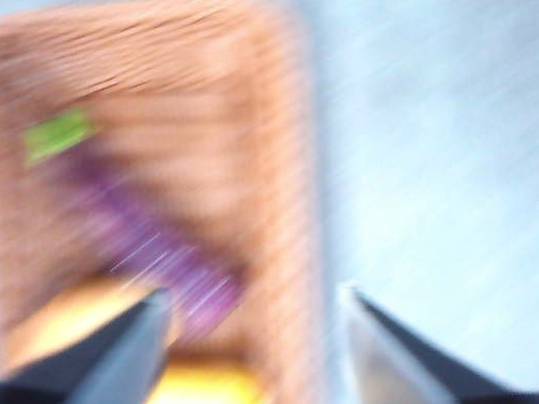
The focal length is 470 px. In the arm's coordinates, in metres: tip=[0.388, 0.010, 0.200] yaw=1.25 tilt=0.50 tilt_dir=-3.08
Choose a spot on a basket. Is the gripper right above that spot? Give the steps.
Basket: pixel (263, 147)
Going straight down, the gripper lands at: (315, 278)
Offset right in the picture ≈ -0.033 m
Offset up in the picture ≈ 0.084 m
Picture right, in the arm's axes = (cos(yaw), sin(yaw)) = (cos(1.25), sin(1.25)) = (0.315, 0.949)
Picture up, in the arm's axes = (-sin(yaw), cos(yaw)) = (-0.949, 0.315)
Move = offset right · picture right + offset up · picture up = -0.033 · (0.315, 0.949) + 0.084 · (-0.949, 0.315) = (-0.090, -0.005) m
Target = tip + move = (0.388, 0.010) + (-0.090, -0.005) = (0.298, 0.005) m
Length of the move = √((-0.090)² + (-0.005)²) = 0.090 m
Lined up (within 0.02 m)? 0.090 ≥ 0.02, so no
